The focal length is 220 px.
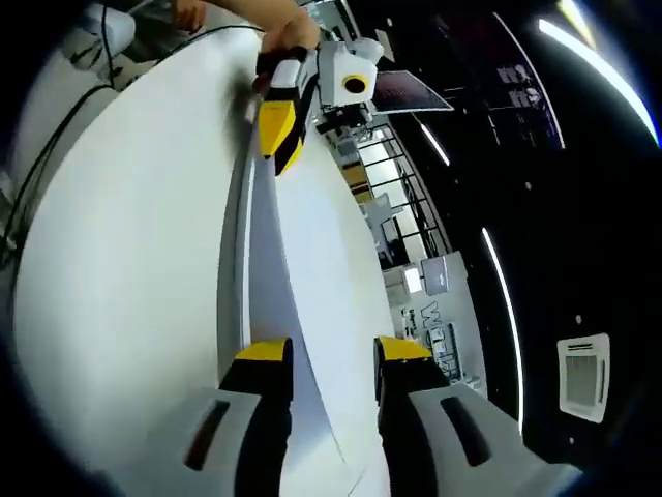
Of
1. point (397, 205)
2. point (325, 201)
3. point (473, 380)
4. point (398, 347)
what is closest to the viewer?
point (398, 347)

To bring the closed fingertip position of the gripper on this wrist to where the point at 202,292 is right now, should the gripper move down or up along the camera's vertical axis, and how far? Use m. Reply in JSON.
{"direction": "up", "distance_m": 0.030}

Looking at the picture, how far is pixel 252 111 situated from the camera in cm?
21.2

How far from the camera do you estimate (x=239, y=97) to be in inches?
7.32

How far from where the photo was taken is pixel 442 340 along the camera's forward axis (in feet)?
13.880

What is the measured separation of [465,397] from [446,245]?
224.48 inches

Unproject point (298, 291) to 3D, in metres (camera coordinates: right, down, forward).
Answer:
(-0.027, 0.038, 0.174)

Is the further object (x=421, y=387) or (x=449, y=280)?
(x=449, y=280)

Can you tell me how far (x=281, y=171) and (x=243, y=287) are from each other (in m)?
0.118

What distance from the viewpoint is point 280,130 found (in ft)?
0.463

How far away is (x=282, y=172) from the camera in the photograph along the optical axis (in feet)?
0.624

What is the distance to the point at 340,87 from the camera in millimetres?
195

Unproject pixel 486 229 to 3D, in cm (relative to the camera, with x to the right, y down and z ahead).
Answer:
(275.5, -28.8, 316.7)

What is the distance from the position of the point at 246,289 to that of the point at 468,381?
18.945 ft

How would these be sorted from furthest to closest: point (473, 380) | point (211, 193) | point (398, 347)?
point (473, 380)
point (211, 193)
point (398, 347)

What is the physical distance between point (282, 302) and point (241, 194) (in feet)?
0.283

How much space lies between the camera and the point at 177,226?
94mm

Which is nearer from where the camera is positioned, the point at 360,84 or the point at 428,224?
the point at 360,84

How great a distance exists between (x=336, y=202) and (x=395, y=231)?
4640 mm

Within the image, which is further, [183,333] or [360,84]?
[360,84]

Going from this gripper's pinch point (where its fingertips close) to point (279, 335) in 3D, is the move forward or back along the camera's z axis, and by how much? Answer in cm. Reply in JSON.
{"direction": "back", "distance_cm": 2.6}

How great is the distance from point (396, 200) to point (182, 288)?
5.947 m

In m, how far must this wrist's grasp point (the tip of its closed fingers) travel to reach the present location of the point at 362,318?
0.332

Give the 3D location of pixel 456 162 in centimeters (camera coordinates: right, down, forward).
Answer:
(252.2, -168.9, 365.8)

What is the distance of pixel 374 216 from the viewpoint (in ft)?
10.142

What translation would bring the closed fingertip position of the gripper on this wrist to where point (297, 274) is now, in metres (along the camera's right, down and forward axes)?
(-0.041, -0.030, 0.056)

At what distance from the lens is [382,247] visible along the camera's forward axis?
4.751m
